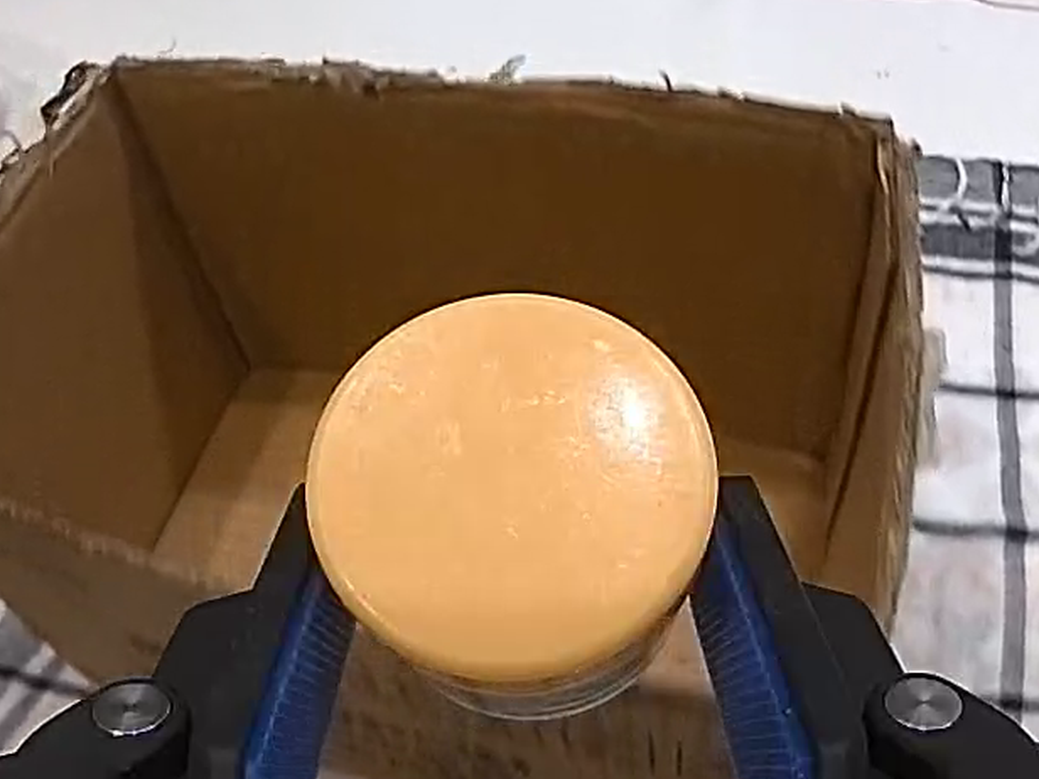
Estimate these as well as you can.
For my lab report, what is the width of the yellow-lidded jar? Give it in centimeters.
3.9
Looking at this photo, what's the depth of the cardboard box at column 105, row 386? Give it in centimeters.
31.2
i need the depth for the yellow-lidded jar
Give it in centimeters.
9.6
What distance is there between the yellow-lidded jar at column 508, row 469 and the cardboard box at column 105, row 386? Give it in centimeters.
25.4
